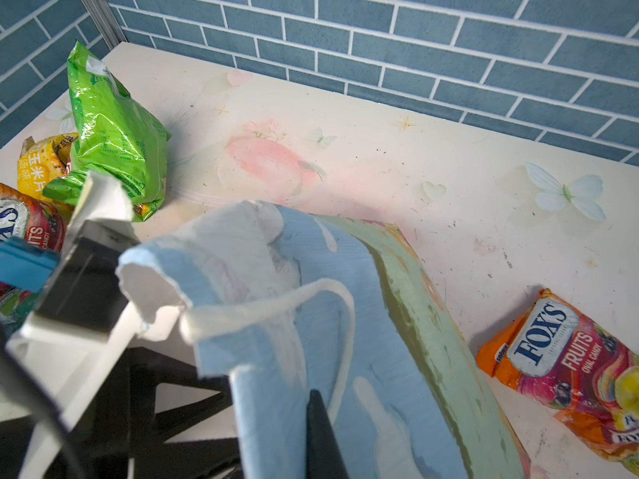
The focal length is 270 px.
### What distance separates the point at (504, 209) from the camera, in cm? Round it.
41

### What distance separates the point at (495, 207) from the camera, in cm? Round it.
42

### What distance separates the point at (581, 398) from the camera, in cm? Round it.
26

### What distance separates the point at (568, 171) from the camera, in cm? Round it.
45

